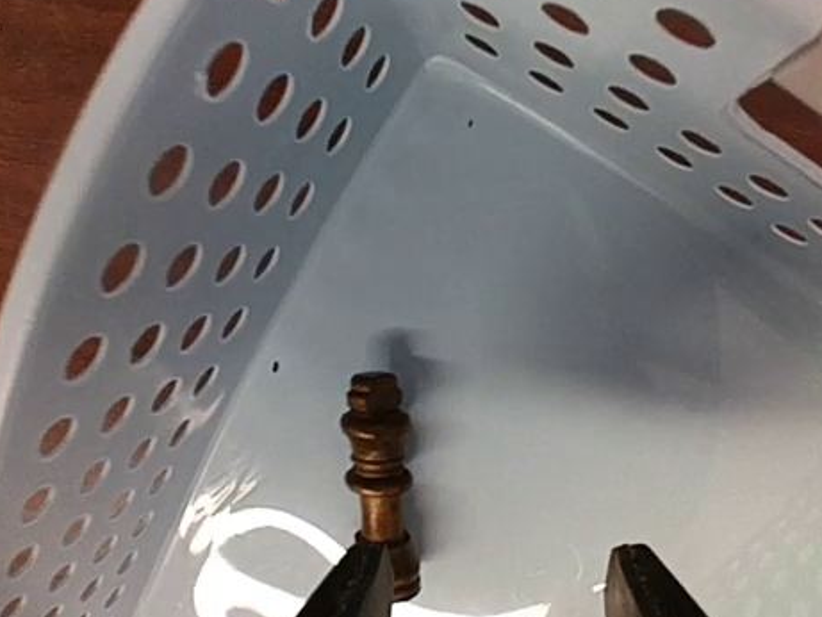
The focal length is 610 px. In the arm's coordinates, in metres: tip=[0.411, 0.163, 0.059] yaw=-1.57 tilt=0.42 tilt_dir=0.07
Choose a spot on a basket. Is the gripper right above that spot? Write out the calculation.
Basket: at (123, 277)
Going straight down, the gripper lands at: (503, 482)
Offset right in the picture ≈ -0.050 m
Offset up in the picture ≈ 0.052 m
Picture right, in the arm's axes = (cos(yaw), sin(yaw)) = (cos(-1.57), sin(-1.57)) = (0.001, -1.000)
Picture up, in the arm's axes = (-sin(yaw), cos(yaw)) = (1.000, 0.001)
Move = offset right × picture right + offset up × picture up = -0.050 × (0.001, -1.000) + 0.052 × (1.000, 0.001) = (0.052, 0.050) m
Goal = tip + move = (0.411, 0.163) + (0.052, 0.050) = (0.463, 0.213) m
Distance to move = √(0.052² + 0.050²) = 0.072 m
Lined up (within 0.02 m)? 0.072 ≥ 0.02, so no
